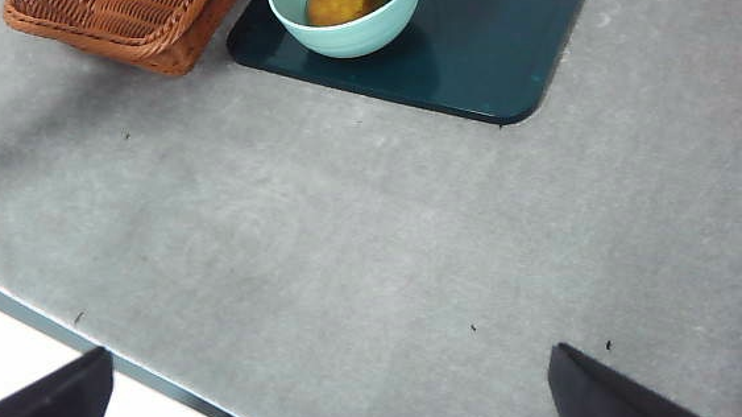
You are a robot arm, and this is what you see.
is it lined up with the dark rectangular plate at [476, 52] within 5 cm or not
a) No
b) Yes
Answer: a)
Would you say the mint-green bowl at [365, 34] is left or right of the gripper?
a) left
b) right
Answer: b)
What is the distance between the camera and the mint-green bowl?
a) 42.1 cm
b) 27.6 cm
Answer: a)
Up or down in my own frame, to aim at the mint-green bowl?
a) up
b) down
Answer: a)
